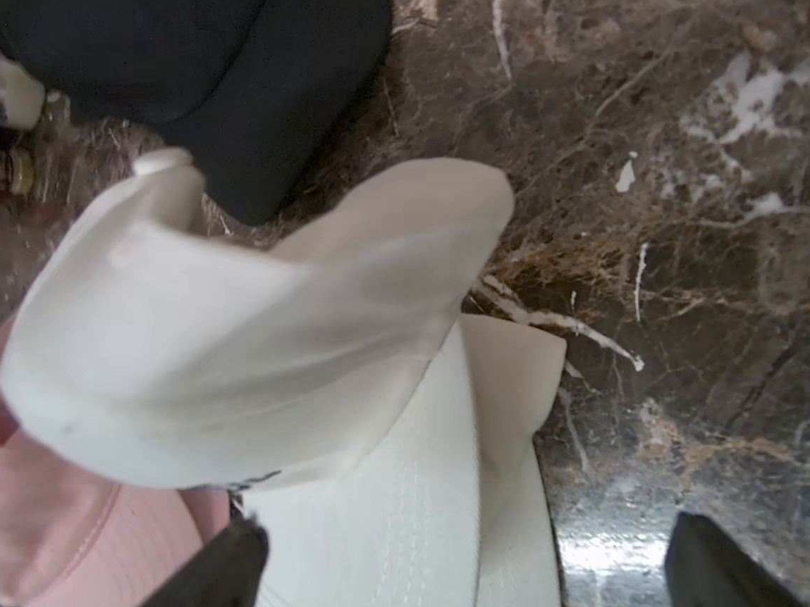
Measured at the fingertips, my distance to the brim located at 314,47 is 233 millimeters.
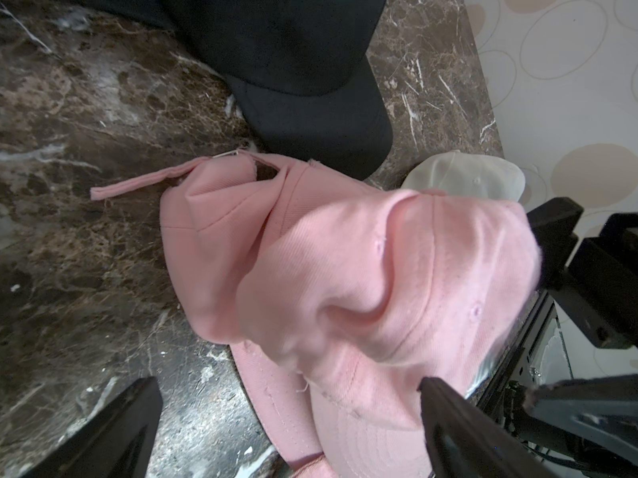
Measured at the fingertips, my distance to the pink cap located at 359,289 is 42 millimeters.
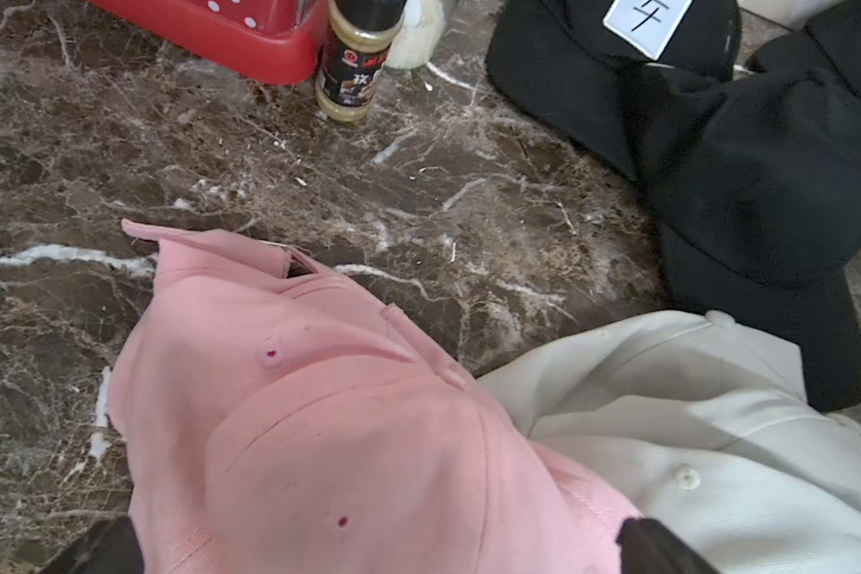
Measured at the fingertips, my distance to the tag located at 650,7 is 395 millimeters.
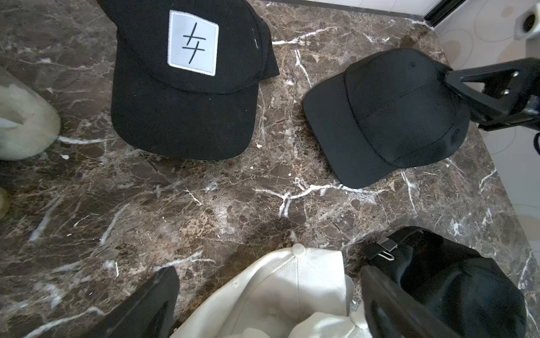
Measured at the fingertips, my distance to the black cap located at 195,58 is 210 millimeters.
